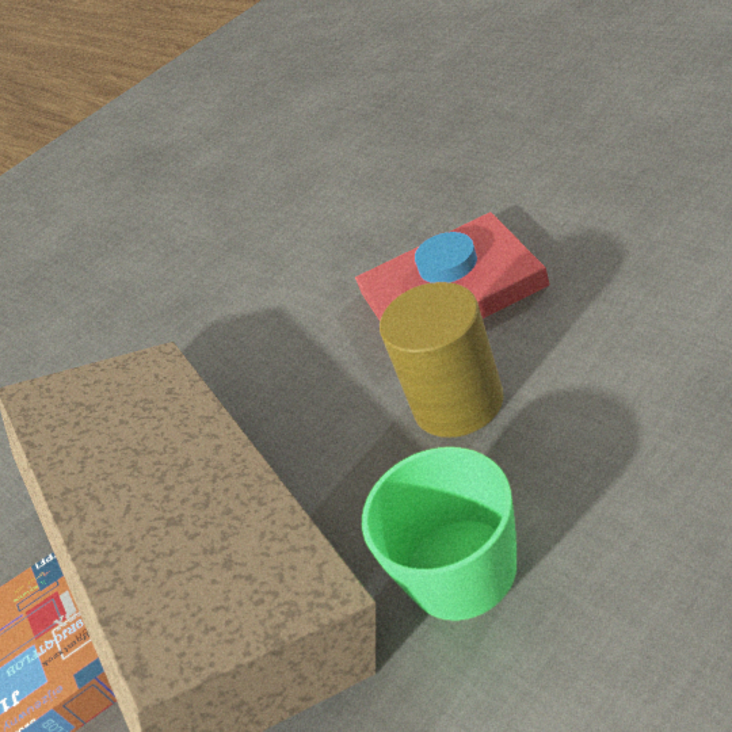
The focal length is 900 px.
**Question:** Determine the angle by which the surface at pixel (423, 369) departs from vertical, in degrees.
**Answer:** 0°

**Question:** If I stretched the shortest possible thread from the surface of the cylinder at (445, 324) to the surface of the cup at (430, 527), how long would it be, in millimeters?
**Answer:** 36 millimeters

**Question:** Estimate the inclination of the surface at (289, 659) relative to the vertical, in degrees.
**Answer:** 0°

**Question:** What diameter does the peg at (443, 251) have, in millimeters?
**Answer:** 28 millimeters

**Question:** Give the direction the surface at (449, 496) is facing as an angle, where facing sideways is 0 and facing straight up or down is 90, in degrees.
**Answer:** 9°

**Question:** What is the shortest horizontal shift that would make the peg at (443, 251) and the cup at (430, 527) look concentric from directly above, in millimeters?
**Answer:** 159 millimeters

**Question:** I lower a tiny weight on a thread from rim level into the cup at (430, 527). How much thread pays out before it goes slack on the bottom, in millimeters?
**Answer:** 34 millimeters

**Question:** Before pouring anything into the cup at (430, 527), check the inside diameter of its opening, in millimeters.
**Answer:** 46 millimeters

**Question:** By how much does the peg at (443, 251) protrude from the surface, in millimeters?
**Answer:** 8 millimeters

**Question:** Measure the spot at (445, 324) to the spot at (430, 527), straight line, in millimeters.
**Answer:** 74 millimeters

